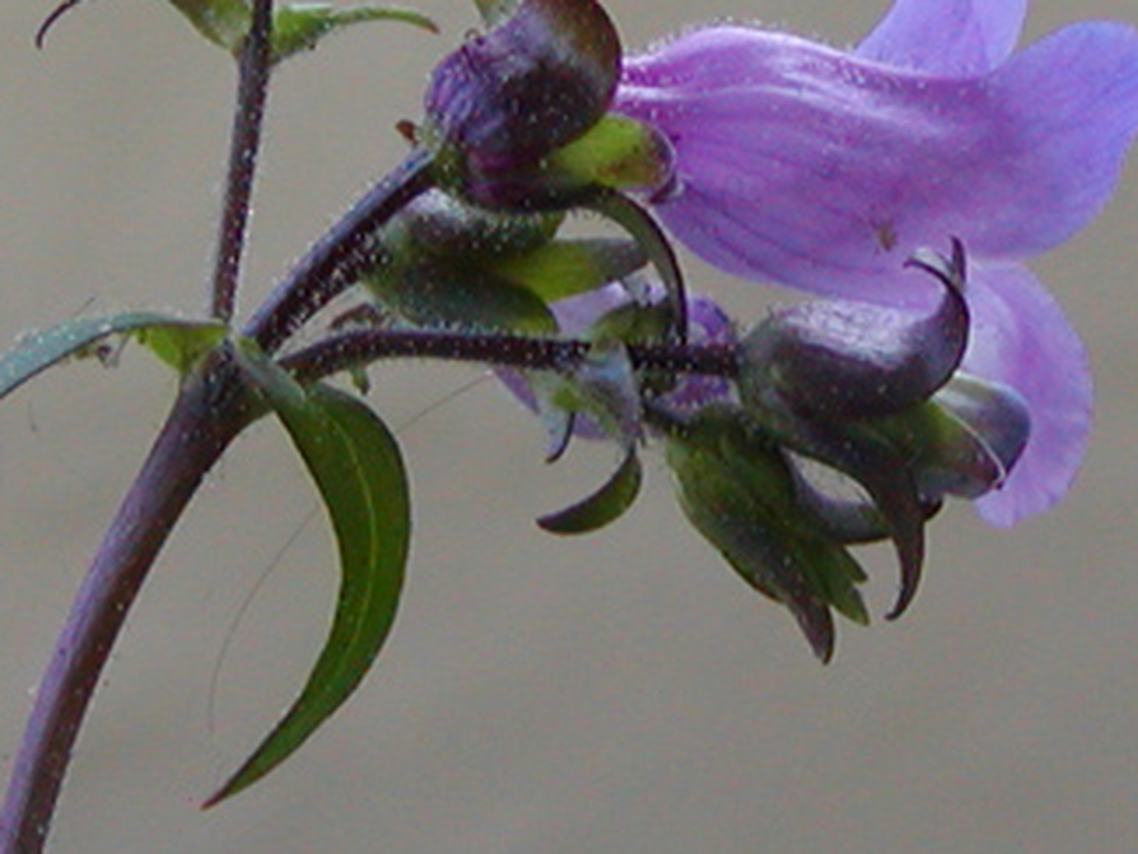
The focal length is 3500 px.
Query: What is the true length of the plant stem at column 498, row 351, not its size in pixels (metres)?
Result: Around 0.018 m.
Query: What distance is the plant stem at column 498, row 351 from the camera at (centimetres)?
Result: Around 13.6 cm.
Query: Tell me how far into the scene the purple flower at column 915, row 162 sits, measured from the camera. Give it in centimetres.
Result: Around 13.8 cm.
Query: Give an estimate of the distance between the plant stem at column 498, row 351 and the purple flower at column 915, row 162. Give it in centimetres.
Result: Around 1.8 cm.
